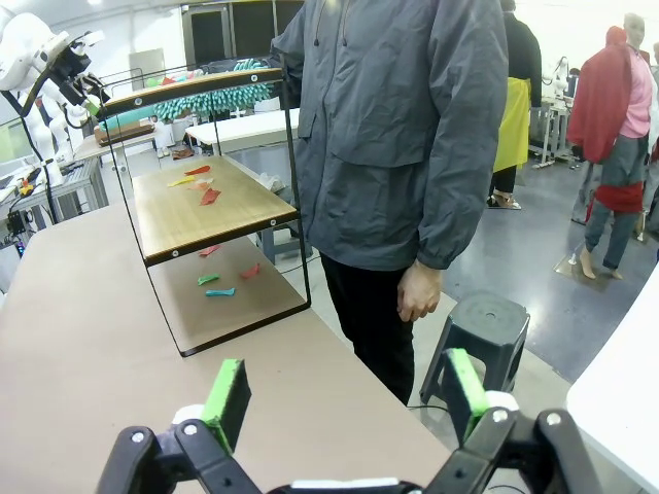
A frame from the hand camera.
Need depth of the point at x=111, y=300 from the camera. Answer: about 60.5 centimeters
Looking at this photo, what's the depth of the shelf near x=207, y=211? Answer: about 50.1 centimeters
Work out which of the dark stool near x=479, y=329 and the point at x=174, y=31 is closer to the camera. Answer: the dark stool near x=479, y=329
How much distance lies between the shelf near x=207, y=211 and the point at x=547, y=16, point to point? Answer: about 572.8 centimeters
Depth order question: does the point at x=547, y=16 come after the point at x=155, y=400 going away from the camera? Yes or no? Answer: yes
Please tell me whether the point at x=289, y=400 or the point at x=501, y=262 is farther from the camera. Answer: the point at x=501, y=262
